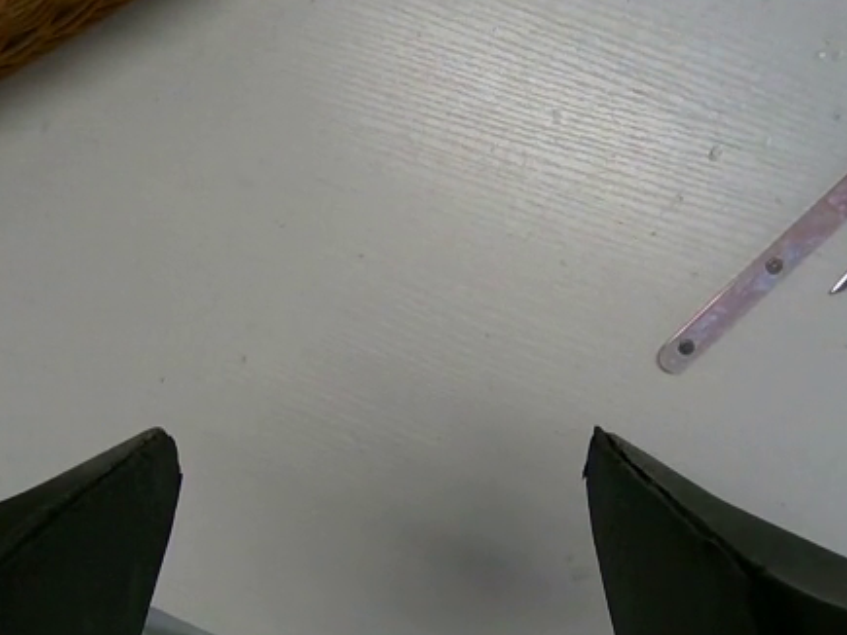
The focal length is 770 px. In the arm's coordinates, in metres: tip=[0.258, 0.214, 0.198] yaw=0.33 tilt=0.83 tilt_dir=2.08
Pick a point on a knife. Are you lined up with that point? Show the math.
Knife: pixel (773, 267)
Spot straight below the gripper: (480, 370)
Error right in the picture ≈ 0.117 m
Error up in the picture ≈ 0.045 m
Picture right, in the arm's axes = (cos(yaw), sin(yaw)) = (cos(0.33), sin(0.33)) = (0.946, 0.324)
Picture up, in the arm's axes = (-sin(yaw), cos(yaw)) = (-0.324, 0.946)
Move = error right × picture right + error up × picture up = 0.117 × (0.946, 0.324) + 0.045 × (-0.324, 0.946) = (0.096, 0.080) m
New position = tip + move = (0.258, 0.214) + (0.096, 0.080) = (0.354, 0.294) m
Distance to move = √(0.096² + 0.080²) = 0.125 m
Lined up (within 0.02 m)? 0.125 ≥ 0.02, so no
